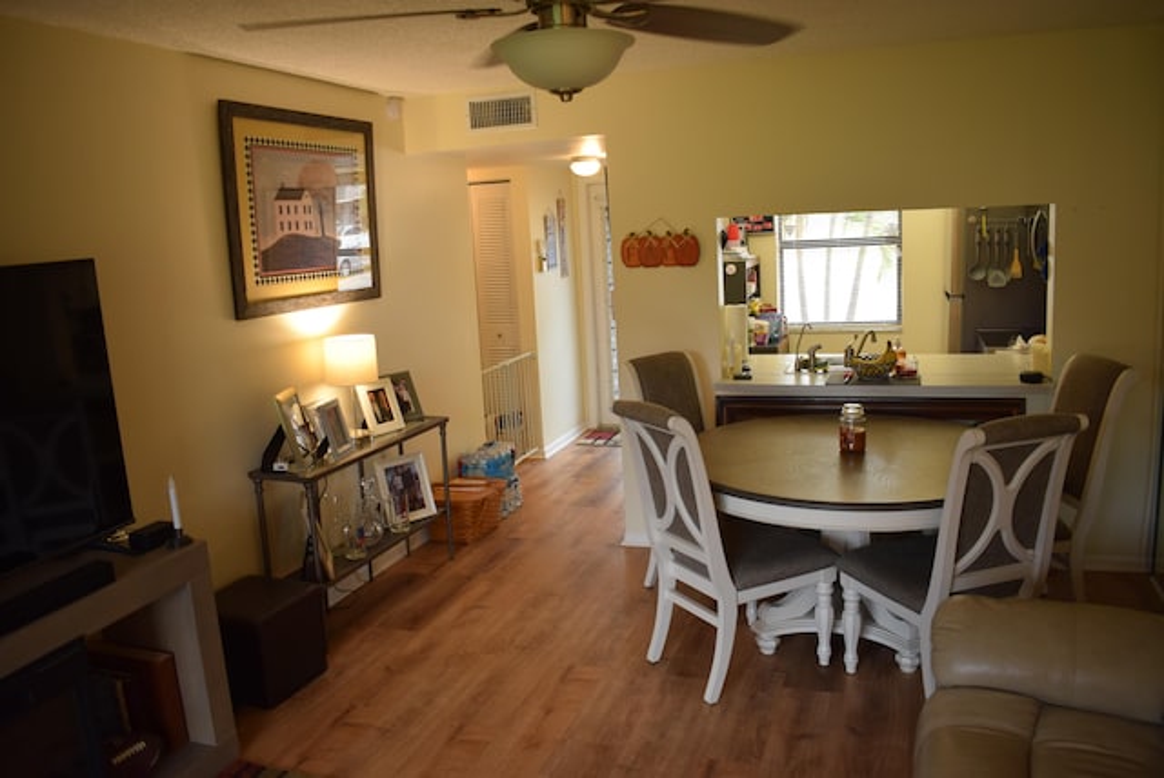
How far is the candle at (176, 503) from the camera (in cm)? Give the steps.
Edge pixels: (170, 475), (178, 531)
Real span ≈ 16.4 cm
Span in pixels = √((178 − 170)² + (531 − 475)²) = 57 px
Focal length ≈ 940 px
Distance = focal length × real span ÷ span in pixels = 940 × 16.4 ÷ 57 = 270.5 cm
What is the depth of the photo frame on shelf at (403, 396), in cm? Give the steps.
Edge pixels: (397, 372), (417, 420)
Real span ≈ 24.9 cm
Span in pixels = √((417 − 397)² + (420 − 372)²) = 52 px
Distance = focal length × real span ÷ span in pixels = 940 × 24.9 ÷ 52 = 450.1 cm
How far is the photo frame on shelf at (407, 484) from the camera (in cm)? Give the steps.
Edge pixels: (399, 456), (415, 522)
Real span ≈ 31.9 cm
Span in pixels = √((415 − 399)² + (522 − 456)²) = 68 px
Distance = focal length × real span ÷ span in pixels = 940 × 31.9 ÷ 68 = 441.0 cm
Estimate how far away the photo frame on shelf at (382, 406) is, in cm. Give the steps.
Edge pixels: (373, 381), (387, 433)
Real span ≈ 24.3 cm
Span in pixels = √((387 − 373)² + (433 − 381)²) = 54 px
Distance = focal length × real span ÷ span in pixels = 940 × 24.3 ÷ 54 = 423.0 cm
